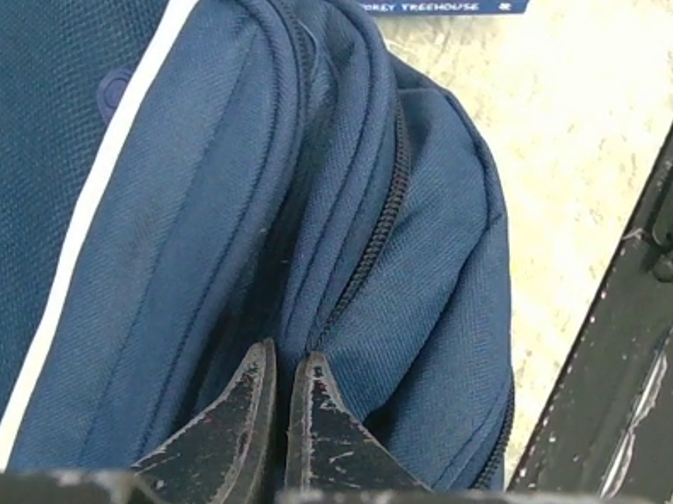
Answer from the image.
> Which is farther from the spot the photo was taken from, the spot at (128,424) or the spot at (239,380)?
The spot at (128,424)
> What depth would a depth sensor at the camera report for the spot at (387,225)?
Approximately 16.5 cm
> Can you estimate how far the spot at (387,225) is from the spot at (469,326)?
Approximately 3.3 cm
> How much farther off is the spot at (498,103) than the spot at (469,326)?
Approximately 32.4 cm
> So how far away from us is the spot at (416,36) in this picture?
Approximately 48.3 cm
